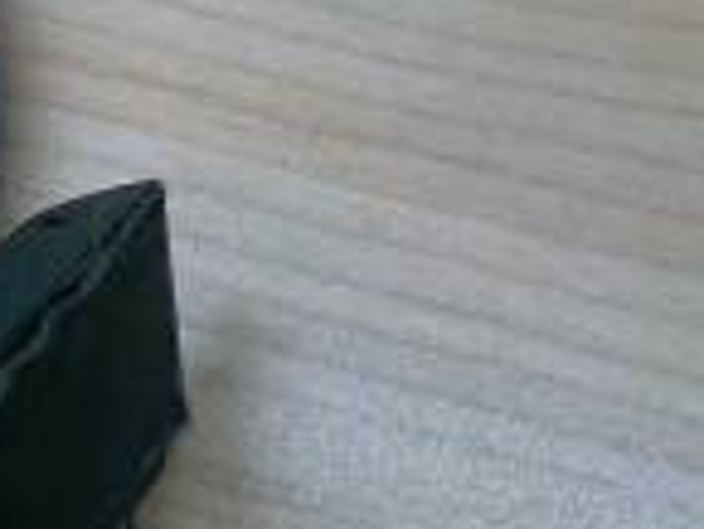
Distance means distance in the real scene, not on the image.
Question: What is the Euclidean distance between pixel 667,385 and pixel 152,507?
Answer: ~51 millimetres.

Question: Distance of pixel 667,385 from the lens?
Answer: ~103 millimetres.

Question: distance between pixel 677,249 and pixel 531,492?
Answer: ~30 millimetres.

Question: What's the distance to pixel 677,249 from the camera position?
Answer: ~108 millimetres.

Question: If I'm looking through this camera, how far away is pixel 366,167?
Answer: ~116 millimetres.

